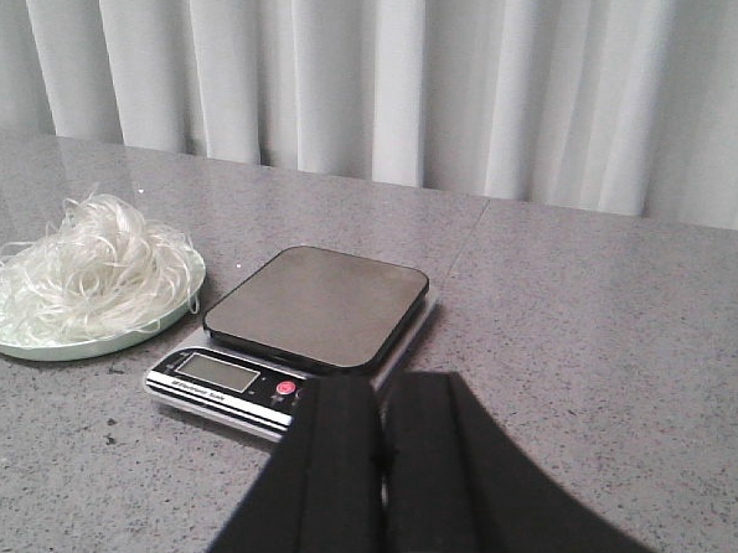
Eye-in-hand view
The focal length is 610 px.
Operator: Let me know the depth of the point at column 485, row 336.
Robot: 49.3 centimeters
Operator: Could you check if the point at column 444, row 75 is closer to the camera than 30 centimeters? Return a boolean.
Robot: false
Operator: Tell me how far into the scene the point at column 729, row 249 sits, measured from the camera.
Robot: 62.4 centimeters
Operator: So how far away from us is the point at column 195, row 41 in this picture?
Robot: 79.3 centimeters
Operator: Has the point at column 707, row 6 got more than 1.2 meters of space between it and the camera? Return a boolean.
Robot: false
